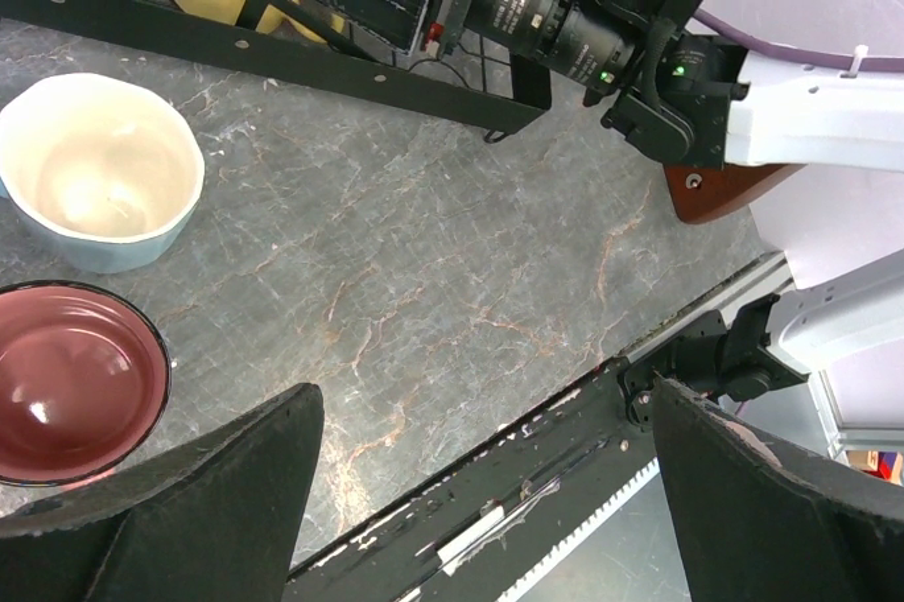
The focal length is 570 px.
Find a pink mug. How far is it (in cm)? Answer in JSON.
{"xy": [42, 383], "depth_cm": 32.4}
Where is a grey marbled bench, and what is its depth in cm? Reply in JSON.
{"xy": [450, 238], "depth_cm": 50.3}
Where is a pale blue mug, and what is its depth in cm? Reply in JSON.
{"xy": [102, 159], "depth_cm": 33.3}
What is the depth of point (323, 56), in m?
0.382
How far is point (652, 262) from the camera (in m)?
0.657
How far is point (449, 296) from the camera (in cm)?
49.5
